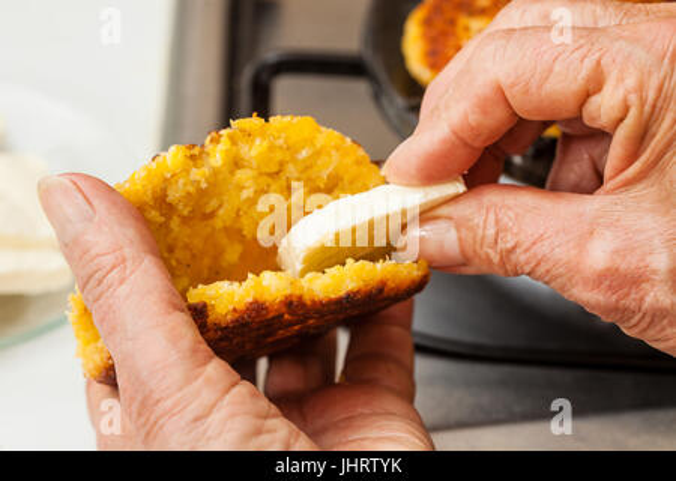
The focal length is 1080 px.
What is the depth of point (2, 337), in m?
0.38
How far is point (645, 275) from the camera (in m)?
0.29
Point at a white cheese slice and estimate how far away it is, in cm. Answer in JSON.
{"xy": [359, 226], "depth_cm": 29.6}
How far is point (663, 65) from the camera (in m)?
0.29
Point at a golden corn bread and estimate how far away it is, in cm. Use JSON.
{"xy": [232, 248], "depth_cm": 31.1}
